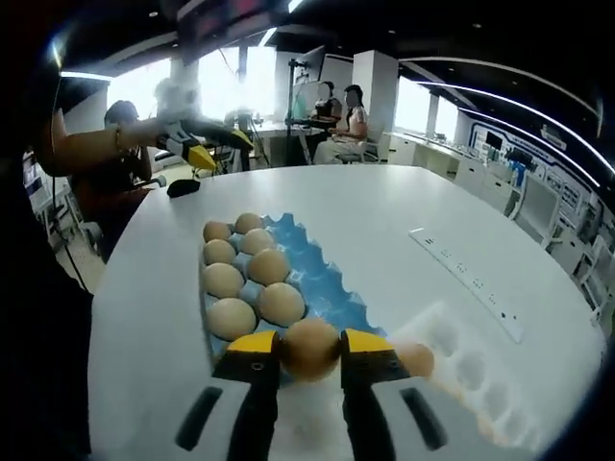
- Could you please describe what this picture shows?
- A gripper with yellow tips holds an egg above a white table with a partly filled egg tray, while people sit in the background of a bright office-like room.
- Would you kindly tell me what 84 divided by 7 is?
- 84 divided by 7 is 12.
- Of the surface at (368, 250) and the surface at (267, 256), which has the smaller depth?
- Looks like the surface at (267, 256).
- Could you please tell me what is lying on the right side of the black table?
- The table is actually white rather than black, and a long white power strip lies on its right side.
